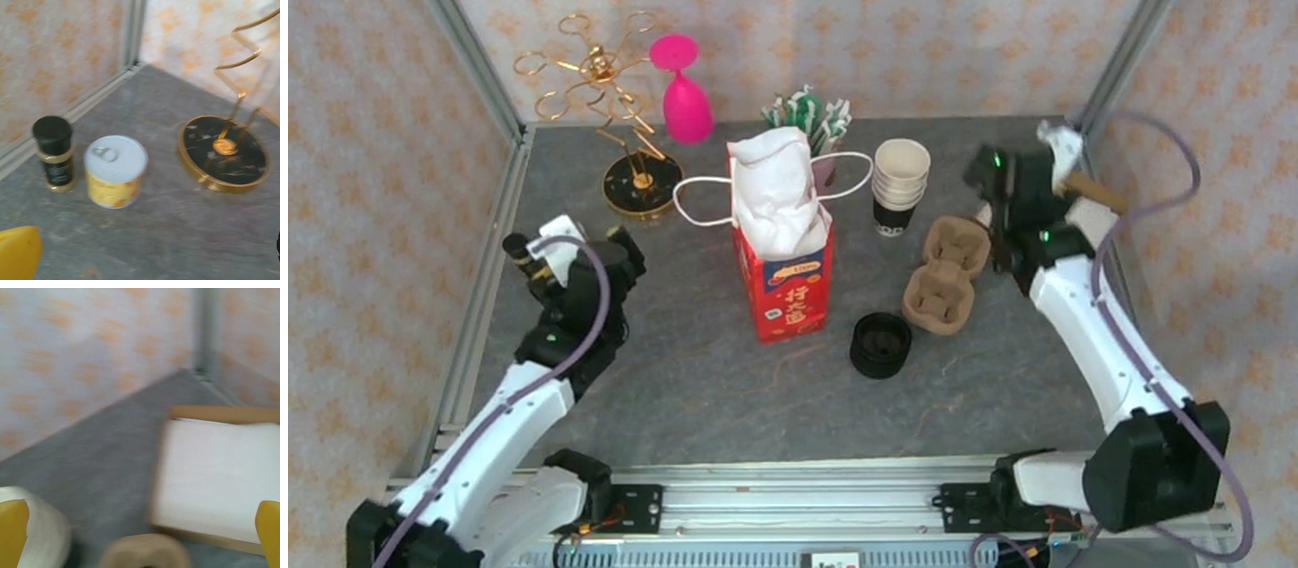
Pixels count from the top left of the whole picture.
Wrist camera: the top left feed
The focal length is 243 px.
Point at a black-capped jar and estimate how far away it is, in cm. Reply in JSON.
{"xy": [53, 154], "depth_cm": 26.5}
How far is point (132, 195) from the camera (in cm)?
31.6
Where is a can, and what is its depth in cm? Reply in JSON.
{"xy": [115, 170], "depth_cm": 28.8}
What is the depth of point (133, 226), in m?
0.309
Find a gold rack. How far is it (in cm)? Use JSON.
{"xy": [224, 153], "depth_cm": 39.4}
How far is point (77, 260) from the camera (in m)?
0.271
